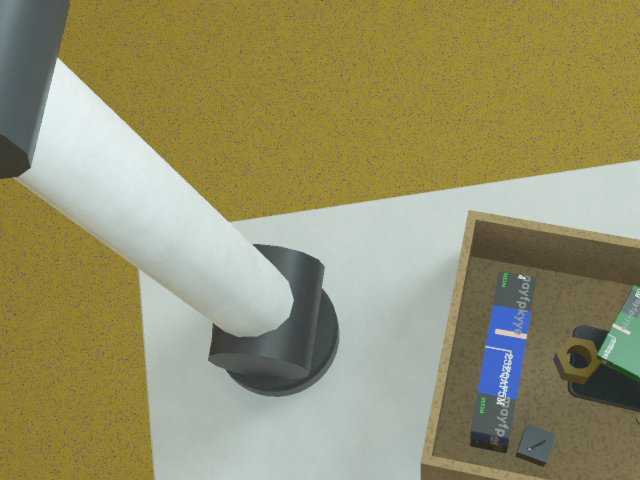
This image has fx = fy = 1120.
The nut located at (581, 349) sits 111 cm from the camera.
The depth of the block located at (531, 440) is 114 cm.
Along the optical axis, point (539, 49) is offset behind the box located at (502, 362) by 104 cm.
The estimated depth of point (615, 72) from the camera is 212 cm.
As the crow flies, the nut located at (581, 349) to point (602, 224) is 19 cm.
